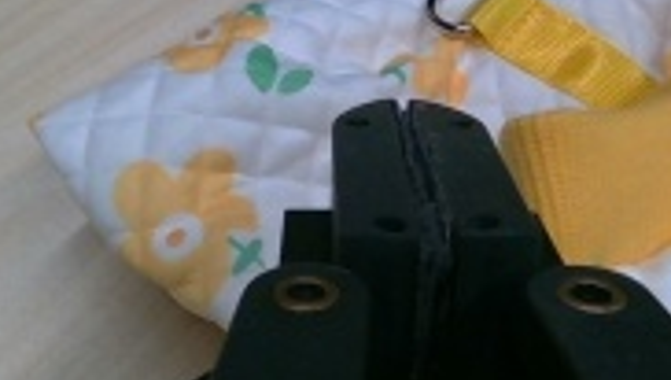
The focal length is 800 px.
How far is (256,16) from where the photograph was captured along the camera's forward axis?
0.17 m

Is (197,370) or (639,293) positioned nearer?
(639,293)

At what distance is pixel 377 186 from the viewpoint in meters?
0.09

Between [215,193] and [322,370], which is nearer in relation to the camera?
[322,370]

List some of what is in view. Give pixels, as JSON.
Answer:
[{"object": "metal D-ring", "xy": [462, 1]}]

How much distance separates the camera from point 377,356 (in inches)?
3.23

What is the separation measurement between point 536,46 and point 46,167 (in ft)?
0.38

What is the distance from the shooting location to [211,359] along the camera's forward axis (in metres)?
0.17

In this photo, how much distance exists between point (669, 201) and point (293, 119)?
2.93 inches

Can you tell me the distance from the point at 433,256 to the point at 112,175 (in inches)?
3.54

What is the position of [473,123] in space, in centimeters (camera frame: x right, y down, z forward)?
(1.7, -0.8, 10.0)

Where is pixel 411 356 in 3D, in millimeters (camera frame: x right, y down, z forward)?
(8, 17, 82)

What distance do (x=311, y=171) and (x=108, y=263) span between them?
2.19 inches

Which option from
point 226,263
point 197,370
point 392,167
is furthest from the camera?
point 197,370

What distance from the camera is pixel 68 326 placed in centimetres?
17.1

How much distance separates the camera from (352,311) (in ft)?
0.23

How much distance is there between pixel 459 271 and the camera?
3.11 inches

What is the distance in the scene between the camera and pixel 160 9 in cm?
21.0
